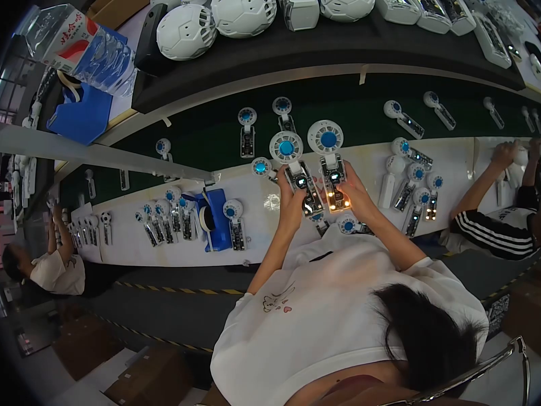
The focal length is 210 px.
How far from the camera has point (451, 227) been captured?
531mm

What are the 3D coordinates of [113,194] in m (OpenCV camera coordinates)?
(-0.761, -0.038, 0.795)

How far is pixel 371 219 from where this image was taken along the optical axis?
345mm

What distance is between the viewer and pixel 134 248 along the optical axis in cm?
78.5

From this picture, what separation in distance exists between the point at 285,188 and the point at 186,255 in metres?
0.525

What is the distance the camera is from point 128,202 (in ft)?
2.529

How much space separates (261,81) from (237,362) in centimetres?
33.5

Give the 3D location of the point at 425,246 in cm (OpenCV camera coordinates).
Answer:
(103.4, 30.3, 109.2)

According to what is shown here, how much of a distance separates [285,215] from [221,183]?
0.383m

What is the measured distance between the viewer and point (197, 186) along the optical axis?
729 millimetres

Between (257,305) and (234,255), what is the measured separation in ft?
1.280

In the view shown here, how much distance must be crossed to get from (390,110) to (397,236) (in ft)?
1.449

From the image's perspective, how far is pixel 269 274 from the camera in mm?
414

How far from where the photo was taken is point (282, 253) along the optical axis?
409 mm

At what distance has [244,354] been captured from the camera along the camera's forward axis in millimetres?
198

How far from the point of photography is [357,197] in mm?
344

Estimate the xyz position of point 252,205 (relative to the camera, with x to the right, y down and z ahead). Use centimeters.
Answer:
(-6.2, 0.7, 69.4)
